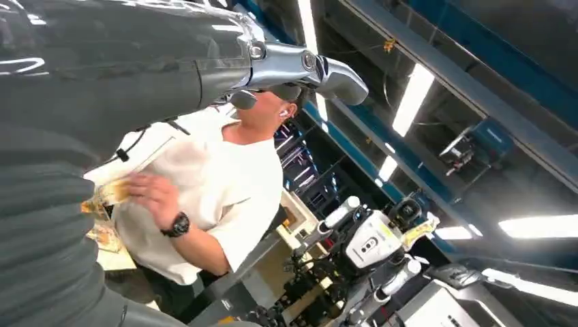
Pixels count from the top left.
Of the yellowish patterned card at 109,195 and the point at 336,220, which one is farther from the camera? The point at 336,220.
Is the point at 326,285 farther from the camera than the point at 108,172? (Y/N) Y.
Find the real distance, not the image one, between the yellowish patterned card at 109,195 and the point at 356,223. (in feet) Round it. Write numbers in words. Six feet.
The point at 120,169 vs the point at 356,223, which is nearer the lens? The point at 120,169.
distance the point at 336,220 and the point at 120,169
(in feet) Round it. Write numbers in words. Five feet.
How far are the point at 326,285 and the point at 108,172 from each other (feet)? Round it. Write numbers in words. Six feet.
